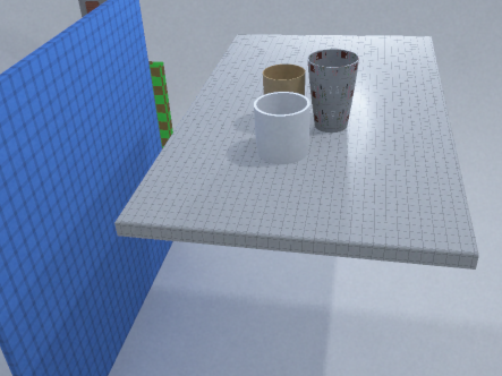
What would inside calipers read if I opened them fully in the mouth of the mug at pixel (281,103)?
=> 9.0 cm.
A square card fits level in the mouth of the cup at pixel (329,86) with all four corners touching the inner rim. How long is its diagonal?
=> 9.1 cm.
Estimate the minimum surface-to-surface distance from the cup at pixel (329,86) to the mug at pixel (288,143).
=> 2.8 cm.
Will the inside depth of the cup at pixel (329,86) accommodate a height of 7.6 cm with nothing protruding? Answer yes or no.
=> Yes.
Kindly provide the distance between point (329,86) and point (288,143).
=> 14.1 cm.
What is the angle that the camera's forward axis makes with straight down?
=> 56°.
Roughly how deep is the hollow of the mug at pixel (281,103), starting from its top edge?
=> 8.9 cm.
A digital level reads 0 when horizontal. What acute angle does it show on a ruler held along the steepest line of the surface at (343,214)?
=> 0°.
